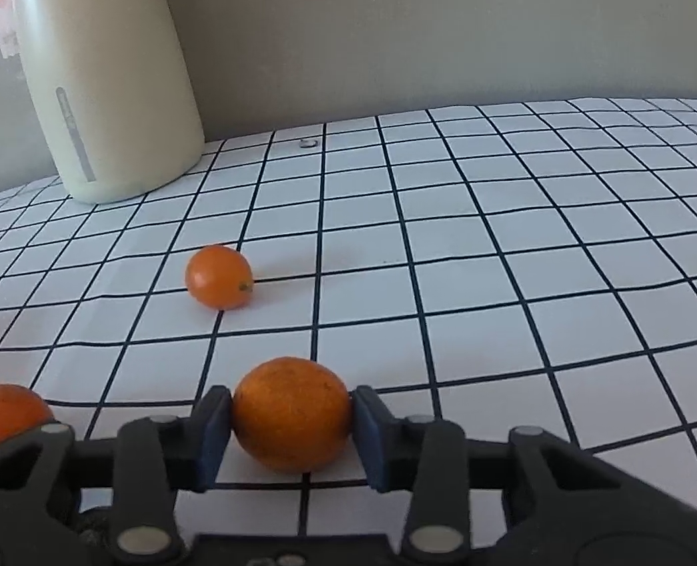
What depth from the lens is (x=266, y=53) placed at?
0.410 m

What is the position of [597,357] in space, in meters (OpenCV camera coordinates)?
(0.102, 0.030, 0.182)

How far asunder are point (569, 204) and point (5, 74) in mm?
531

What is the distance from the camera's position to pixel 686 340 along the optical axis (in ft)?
0.588

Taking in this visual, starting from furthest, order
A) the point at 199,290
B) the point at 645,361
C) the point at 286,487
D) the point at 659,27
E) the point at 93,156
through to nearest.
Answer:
the point at 659,27
the point at 93,156
the point at 199,290
the point at 645,361
the point at 286,487

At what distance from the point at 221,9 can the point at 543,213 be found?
0.320 meters

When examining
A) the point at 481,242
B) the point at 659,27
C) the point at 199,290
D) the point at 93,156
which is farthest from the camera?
the point at 659,27

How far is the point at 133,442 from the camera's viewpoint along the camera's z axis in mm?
80

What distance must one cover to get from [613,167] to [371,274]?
0.661 ft

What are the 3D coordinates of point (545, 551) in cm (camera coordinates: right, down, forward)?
(2.6, 3.4, 5.4)

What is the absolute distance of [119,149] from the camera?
33.5 cm

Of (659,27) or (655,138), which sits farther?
(659,27)

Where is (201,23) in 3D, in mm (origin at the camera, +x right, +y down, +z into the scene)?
(-127, -234, 389)

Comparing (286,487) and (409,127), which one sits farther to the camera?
(409,127)

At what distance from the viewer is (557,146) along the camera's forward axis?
341mm

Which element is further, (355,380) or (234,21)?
(234,21)

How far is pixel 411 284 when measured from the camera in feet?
0.774

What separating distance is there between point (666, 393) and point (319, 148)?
0.309 m

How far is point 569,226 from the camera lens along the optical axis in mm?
258

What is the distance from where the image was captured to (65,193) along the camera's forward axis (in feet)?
1.311

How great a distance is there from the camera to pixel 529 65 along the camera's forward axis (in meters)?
0.419

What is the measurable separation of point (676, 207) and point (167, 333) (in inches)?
12.00

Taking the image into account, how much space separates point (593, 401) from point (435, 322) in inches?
3.01
